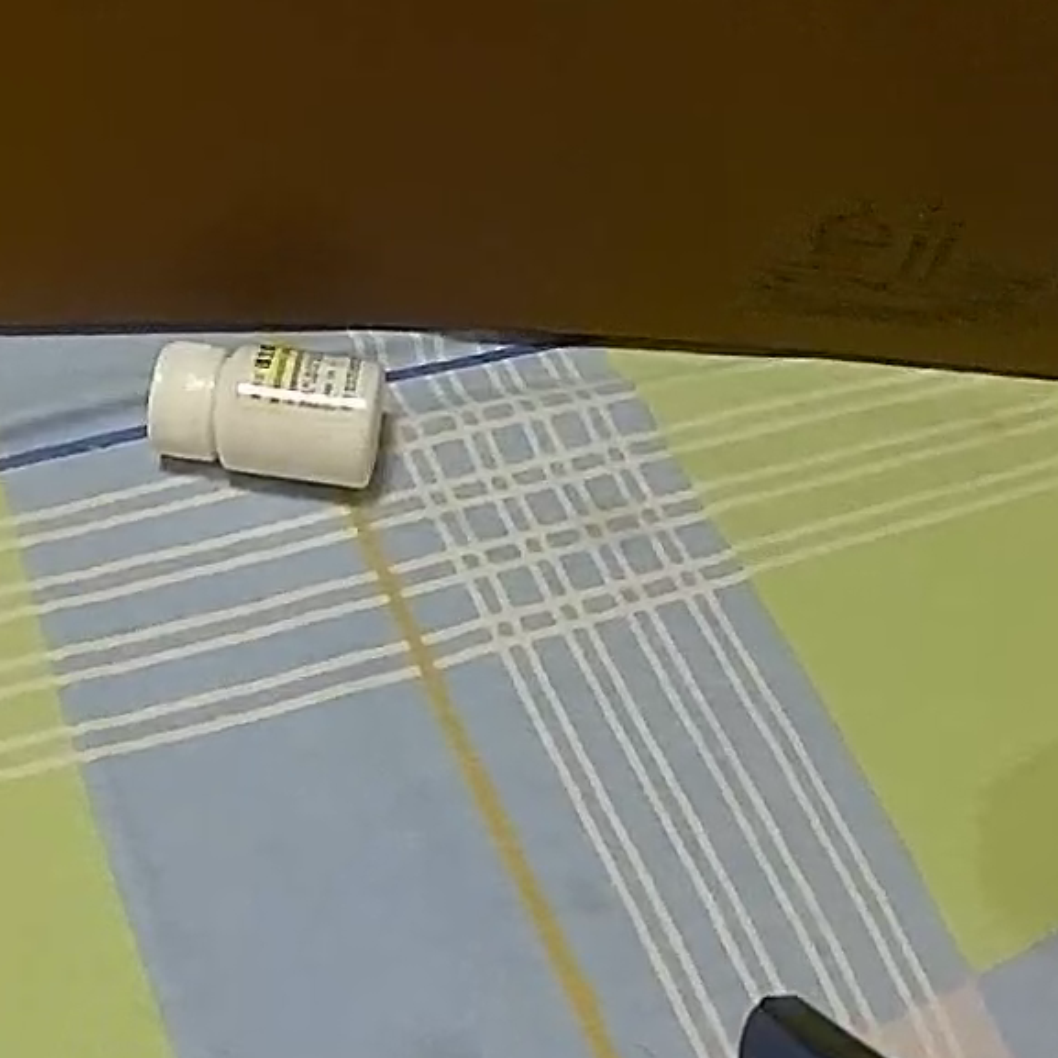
(1) Would placing the small white pill bottle @ <294, 413> require less free space than placing the brown box @ <142, 66>?
Solution: Yes.
(2) Would a sticker reading 'bigger of the pair' be misplaced if it went on the brown box @ <142, 66> rather than the small white pill bottle @ <294, 413>?
Solution: No.
